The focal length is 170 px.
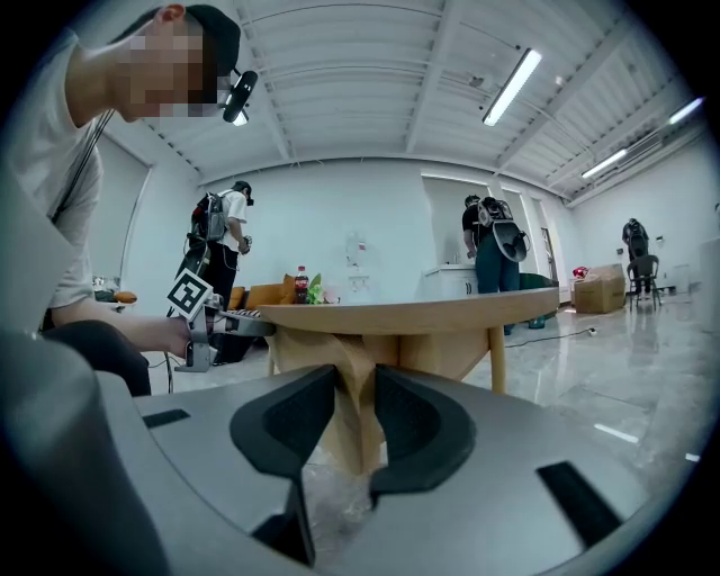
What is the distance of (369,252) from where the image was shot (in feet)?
6.824

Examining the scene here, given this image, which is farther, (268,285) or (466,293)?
(268,285)

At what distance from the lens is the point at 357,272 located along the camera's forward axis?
1915 millimetres

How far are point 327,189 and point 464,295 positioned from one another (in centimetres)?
235.6

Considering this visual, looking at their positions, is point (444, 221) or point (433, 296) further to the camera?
point (444, 221)

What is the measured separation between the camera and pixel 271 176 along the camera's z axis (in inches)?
93.58

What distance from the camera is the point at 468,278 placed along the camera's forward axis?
5.703 ft

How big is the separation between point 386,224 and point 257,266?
193.2 centimetres

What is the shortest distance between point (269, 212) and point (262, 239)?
44.6cm

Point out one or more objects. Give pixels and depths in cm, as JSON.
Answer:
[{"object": "slim table leg", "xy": [495, 353], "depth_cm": 29.5}]

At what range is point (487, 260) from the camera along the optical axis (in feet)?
4.603

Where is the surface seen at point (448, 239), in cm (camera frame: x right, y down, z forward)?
(138.3, -71.3, 239.1)

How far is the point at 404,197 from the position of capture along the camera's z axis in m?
2.353

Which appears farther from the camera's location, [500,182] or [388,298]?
[500,182]

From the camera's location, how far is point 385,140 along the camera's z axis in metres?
2.172

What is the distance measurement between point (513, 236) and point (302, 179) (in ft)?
9.508

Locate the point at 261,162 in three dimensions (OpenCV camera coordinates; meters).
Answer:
(-1.644, -2.082, 2.270)

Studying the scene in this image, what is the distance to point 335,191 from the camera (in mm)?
2345
